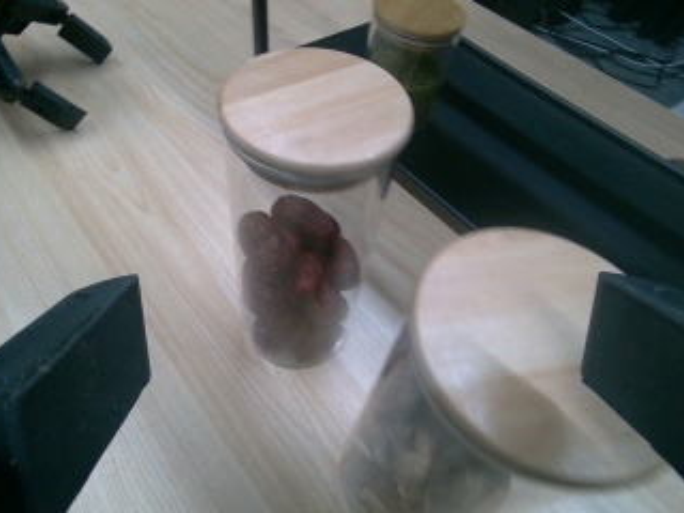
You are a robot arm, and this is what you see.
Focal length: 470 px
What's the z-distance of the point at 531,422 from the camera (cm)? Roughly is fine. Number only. 10
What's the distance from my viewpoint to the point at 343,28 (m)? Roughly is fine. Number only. 0.50
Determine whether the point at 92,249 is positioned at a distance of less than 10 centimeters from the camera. No.
